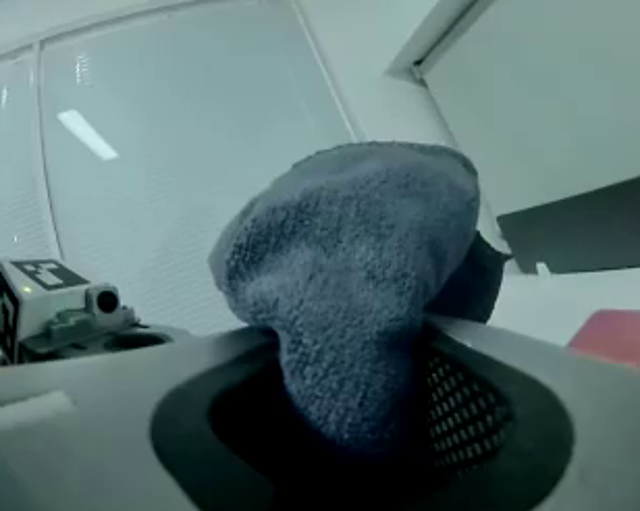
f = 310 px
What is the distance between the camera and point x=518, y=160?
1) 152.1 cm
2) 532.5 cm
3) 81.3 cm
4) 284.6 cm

3

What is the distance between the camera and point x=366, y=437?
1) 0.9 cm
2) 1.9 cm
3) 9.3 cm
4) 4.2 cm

3

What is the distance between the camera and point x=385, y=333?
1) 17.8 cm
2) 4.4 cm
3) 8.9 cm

3

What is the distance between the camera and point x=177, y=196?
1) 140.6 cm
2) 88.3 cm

2

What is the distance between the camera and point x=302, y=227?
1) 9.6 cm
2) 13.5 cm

1

